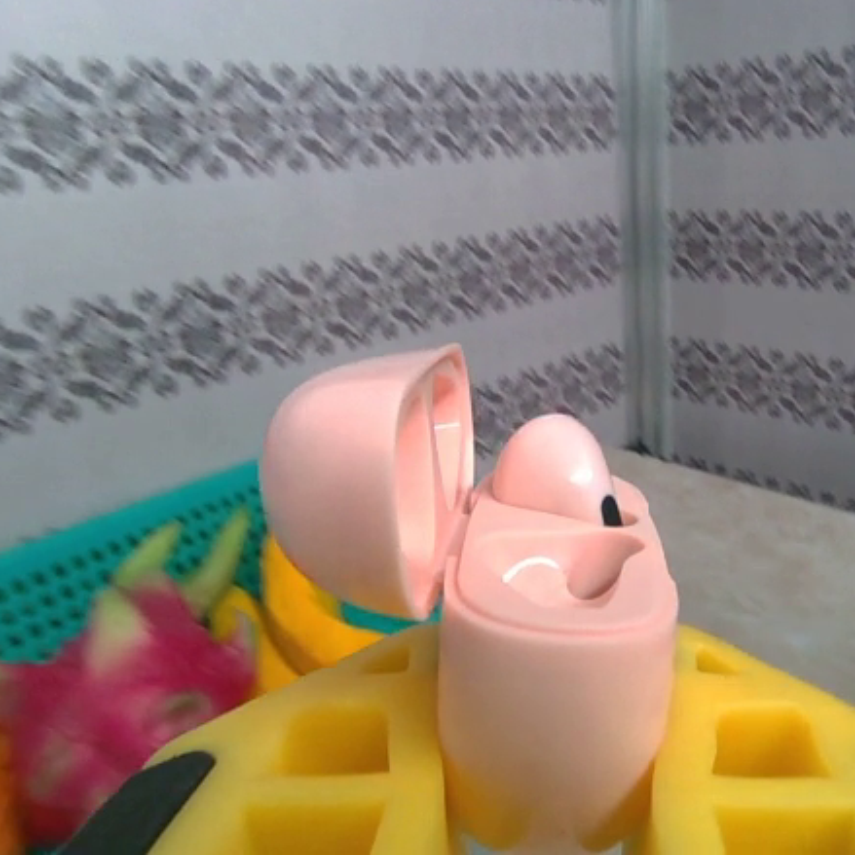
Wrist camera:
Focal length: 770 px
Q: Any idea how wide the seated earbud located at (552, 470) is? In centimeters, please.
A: roughly 1.2cm
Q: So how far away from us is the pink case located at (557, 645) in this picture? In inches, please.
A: roughly 2.3in
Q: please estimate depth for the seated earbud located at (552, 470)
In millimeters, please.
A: roughly 84mm
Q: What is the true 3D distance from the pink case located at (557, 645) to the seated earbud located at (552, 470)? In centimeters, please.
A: roughly 2.9cm
